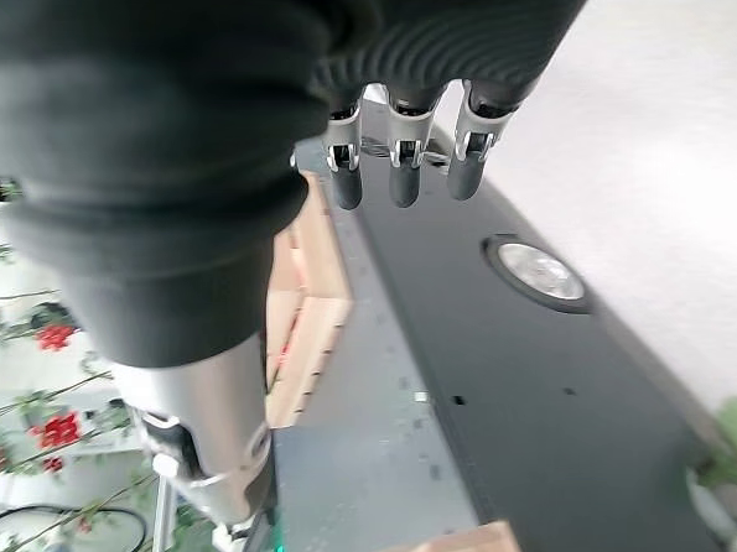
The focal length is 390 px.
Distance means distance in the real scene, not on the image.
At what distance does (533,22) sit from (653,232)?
26.60 inches

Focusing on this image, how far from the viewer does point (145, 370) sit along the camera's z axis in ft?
0.208

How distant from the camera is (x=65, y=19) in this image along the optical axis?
0.038 meters

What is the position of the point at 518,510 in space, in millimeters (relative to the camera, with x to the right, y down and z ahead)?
(110, 173, 287)

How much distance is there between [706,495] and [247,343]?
63.8cm

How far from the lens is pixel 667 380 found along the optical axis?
56.7 centimetres

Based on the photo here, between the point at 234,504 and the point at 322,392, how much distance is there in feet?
1.810

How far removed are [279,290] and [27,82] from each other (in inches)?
20.02

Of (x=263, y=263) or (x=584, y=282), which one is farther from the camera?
(x=584, y=282)

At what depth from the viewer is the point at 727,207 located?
53.3 centimetres

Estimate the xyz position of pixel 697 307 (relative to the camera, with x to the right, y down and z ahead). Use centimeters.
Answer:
(44.3, 4.4, 54.7)

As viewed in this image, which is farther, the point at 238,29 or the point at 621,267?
the point at 621,267

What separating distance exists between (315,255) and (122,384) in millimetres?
529

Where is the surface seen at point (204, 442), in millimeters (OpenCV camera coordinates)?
(-32, 32, 73)

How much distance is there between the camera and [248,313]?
0.221ft

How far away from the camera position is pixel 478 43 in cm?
7.6

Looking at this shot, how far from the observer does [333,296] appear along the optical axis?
1.757ft

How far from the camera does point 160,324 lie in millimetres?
60

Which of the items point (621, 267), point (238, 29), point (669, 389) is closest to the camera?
point (238, 29)

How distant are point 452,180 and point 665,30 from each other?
71.5 cm

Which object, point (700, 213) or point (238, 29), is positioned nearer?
point (238, 29)

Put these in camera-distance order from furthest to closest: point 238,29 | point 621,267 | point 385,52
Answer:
1. point 621,267
2. point 385,52
3. point 238,29

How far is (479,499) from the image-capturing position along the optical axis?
0.923 feet
